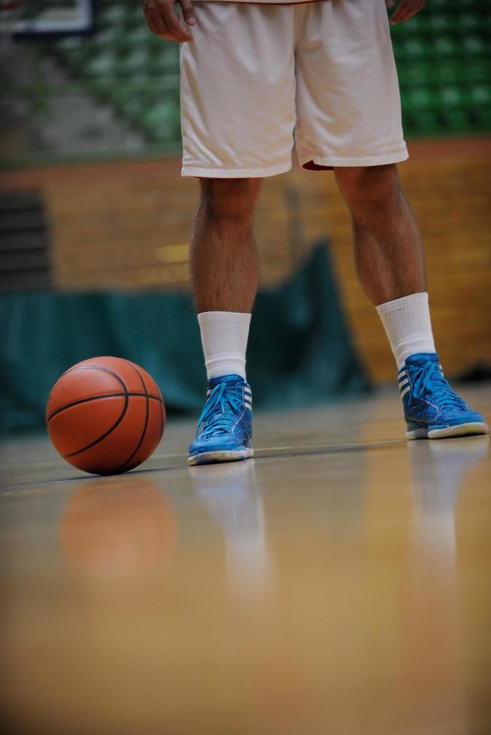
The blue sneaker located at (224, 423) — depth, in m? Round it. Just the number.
2.91
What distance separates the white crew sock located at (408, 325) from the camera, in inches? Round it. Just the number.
123
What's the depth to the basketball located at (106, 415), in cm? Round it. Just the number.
277
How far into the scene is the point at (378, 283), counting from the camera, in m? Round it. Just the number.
3.17
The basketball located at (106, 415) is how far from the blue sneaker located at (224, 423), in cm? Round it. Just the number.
27
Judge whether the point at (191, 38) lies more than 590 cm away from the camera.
No
